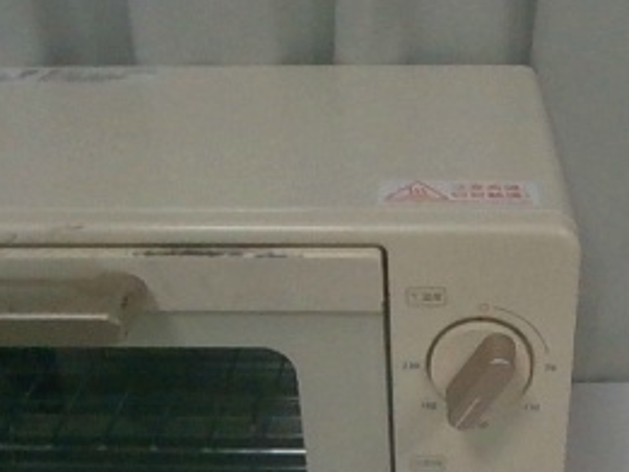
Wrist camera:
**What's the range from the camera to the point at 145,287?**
That's 32.3 centimeters.

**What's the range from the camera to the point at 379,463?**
That's 35.5 centimeters.

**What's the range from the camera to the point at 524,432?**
That's 33.7 centimeters.

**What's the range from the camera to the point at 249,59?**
That's 50.1 centimeters.

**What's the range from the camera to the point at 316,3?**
That's 49.5 centimeters.

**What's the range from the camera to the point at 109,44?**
That's 52.5 centimeters.

